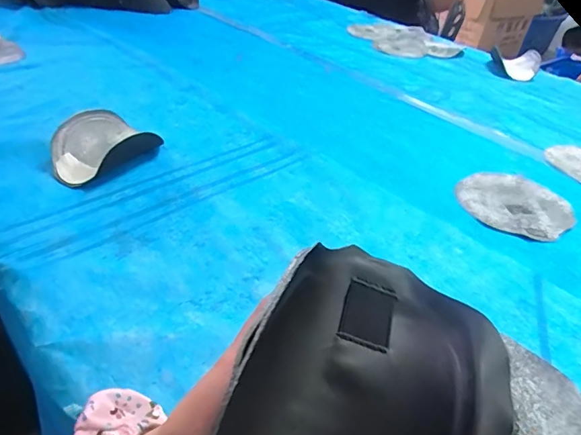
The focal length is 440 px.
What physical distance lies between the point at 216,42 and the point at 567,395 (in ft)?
3.27

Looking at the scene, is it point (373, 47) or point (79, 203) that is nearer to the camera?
point (79, 203)

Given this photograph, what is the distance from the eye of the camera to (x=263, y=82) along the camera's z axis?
86.2 centimetres

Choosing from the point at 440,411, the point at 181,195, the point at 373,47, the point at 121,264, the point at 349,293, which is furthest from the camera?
the point at 373,47

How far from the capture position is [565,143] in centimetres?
74.0

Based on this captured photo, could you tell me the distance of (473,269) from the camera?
0.47 m

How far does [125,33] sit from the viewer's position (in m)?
1.16

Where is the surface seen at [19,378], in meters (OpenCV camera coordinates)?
(-0.383, 0.229, 0.623)

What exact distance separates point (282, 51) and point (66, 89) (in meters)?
0.48

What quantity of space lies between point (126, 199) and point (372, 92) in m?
0.53

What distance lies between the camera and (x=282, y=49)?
1.05 metres

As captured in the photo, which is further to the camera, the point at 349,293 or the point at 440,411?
the point at 349,293

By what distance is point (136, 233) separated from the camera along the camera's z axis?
487mm

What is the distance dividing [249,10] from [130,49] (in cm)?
46.1

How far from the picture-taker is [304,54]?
1041mm

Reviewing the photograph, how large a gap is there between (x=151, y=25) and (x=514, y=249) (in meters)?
1.09

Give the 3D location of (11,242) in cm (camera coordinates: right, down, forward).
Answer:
(-29.5, 2.6, 46.7)

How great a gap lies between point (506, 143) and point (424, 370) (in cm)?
63.6

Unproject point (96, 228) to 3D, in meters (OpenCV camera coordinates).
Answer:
(-0.216, 0.012, 0.491)

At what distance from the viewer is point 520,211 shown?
22.02 inches

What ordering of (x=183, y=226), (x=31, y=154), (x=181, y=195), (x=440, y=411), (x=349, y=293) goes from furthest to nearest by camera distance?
(x=31, y=154) > (x=181, y=195) > (x=183, y=226) > (x=349, y=293) > (x=440, y=411)

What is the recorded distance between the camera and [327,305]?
0.21 m

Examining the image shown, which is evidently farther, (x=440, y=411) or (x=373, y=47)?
(x=373, y=47)
